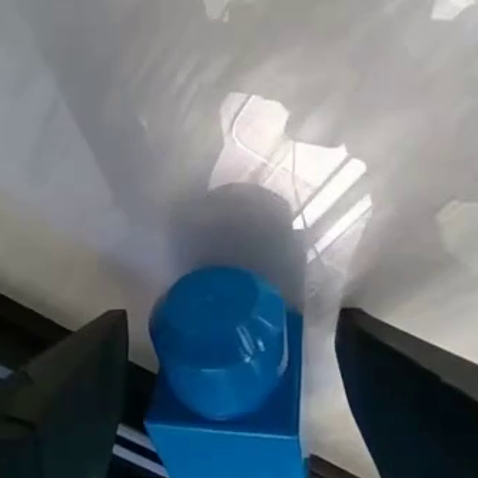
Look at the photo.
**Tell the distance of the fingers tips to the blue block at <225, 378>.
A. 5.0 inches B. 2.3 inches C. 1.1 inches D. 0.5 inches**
C

